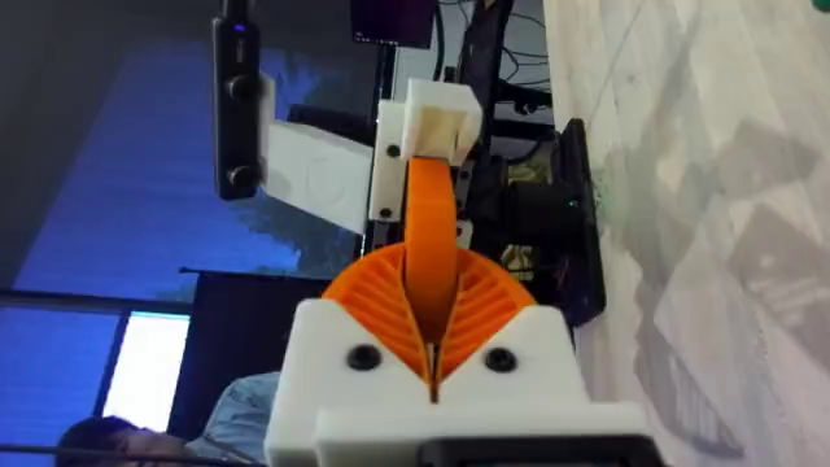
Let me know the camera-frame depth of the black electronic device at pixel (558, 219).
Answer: approximately 42.9cm
